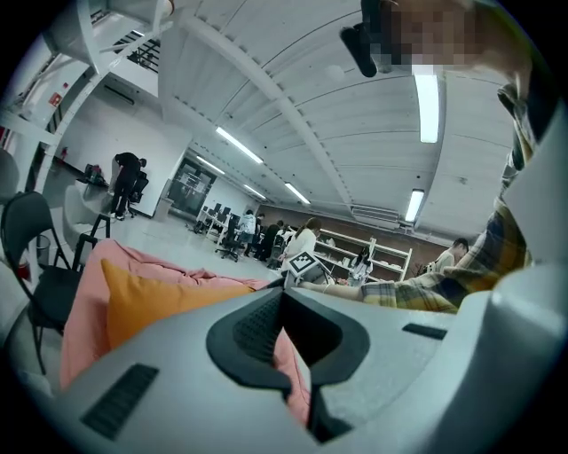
measured distance the surface at (184, 246) to the surface at (384, 232) (meters): 5.51
shallower of the surface at (384, 232) and the surface at (367, 161): surface at (367, 161)
the surface at (309, 236) distance to camera (meters): 1.83
